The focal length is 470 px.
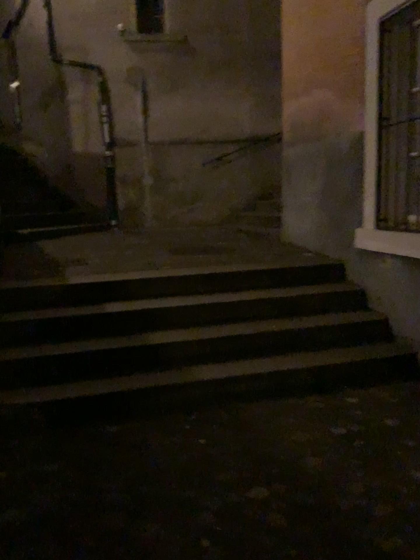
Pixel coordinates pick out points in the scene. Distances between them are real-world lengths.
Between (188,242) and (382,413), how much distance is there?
2.88m

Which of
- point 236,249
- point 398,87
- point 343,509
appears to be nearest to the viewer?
point 343,509

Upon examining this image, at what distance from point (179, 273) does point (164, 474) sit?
1.85 meters

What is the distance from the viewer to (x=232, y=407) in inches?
105

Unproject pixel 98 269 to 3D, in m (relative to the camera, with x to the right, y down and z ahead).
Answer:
(-0.93, -0.04, 3.95)

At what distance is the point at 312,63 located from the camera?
13.6 feet

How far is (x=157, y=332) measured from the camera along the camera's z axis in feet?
10.3

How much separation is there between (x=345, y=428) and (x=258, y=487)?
677mm

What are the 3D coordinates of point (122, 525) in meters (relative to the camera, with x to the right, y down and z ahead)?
(-0.32, 0.93, 1.74)

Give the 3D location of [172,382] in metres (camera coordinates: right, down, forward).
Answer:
(-0.22, 0.65, 2.78)

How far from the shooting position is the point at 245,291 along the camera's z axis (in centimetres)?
356

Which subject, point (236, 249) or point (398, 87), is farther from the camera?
point (236, 249)

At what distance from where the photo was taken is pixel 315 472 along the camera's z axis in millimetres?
2025

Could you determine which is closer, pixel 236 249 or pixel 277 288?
pixel 277 288

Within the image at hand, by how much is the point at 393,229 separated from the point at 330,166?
2.81ft

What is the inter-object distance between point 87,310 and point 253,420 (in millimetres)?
1404

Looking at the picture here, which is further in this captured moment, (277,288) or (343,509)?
(277,288)

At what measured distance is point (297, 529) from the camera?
169 cm

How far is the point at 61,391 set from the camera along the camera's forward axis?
8.62ft

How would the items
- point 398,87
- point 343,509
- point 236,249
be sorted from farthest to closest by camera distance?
point 236,249 → point 398,87 → point 343,509

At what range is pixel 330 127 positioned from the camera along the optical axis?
394cm

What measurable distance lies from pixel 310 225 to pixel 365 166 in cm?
100

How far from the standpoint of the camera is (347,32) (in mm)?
3578
